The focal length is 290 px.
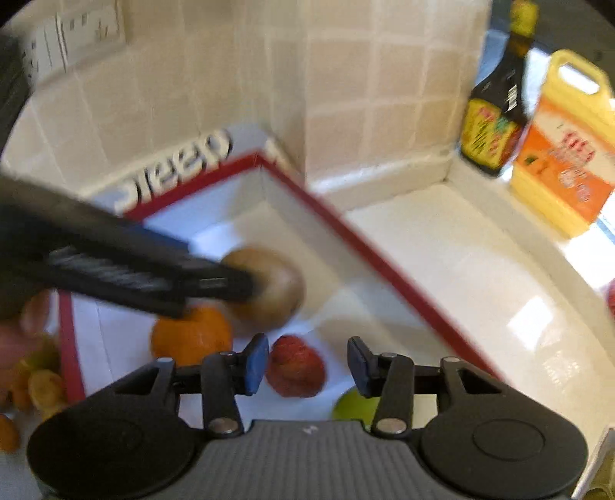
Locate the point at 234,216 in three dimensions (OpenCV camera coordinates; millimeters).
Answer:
(-79, -57, 291)

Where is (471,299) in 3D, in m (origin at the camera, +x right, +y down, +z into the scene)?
(0.163, 0.029, 0.254)

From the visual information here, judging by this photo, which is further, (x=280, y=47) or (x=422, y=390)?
(x=280, y=47)

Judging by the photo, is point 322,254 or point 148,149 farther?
point 148,149

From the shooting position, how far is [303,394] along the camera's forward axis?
0.537ft

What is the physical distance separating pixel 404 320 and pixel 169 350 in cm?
15.0

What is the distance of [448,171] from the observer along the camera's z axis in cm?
37.6

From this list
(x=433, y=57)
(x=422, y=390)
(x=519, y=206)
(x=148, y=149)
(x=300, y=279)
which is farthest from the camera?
(x=148, y=149)

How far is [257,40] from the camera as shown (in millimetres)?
238

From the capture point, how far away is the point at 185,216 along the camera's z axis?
25.4 cm

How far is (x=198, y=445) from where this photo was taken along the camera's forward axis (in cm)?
4.8

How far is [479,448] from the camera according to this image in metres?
0.043

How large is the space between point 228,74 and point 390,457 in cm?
43.9

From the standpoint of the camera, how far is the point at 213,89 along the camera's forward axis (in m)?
0.330

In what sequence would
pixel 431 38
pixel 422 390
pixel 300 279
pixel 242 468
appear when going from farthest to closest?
pixel 431 38 → pixel 300 279 → pixel 422 390 → pixel 242 468

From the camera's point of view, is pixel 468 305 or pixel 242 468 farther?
pixel 468 305

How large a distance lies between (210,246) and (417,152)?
0.282 meters

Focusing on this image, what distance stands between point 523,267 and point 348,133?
262 mm

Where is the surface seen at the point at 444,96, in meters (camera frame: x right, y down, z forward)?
(0.170, -0.220, 0.283)

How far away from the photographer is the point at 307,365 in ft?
0.517

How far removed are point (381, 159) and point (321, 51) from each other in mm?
156

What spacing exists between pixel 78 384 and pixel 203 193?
0.649 feet

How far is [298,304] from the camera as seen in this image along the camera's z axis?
195mm
